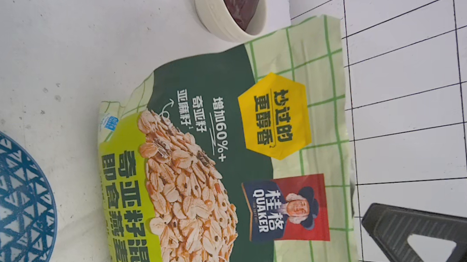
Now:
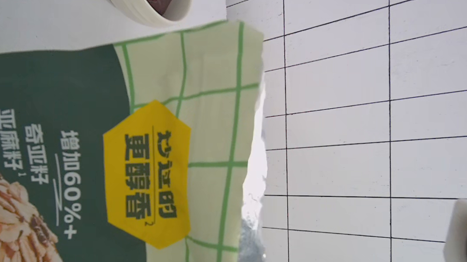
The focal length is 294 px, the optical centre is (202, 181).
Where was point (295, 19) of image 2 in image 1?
[357, 20]
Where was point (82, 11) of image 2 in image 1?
[186, 37]
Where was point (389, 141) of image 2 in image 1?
[464, 122]
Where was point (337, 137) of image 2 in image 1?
[407, 123]
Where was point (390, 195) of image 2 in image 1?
out of view
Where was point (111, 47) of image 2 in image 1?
[248, 46]
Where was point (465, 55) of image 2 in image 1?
out of view
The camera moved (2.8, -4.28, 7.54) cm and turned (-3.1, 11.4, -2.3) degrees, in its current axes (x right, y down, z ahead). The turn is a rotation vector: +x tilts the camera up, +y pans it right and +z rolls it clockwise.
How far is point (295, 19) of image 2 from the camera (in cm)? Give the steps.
Same point in image 1: (357, 20)
Lens distortion: small, but non-square pixels can throw off triangulation
Estimated depth ~ 51.5 cm
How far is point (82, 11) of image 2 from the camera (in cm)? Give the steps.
Same point in image 1: (186, 37)
Lens distortion: small, but non-square pixels can throw off triangulation
Estimated depth ~ 27.7 cm
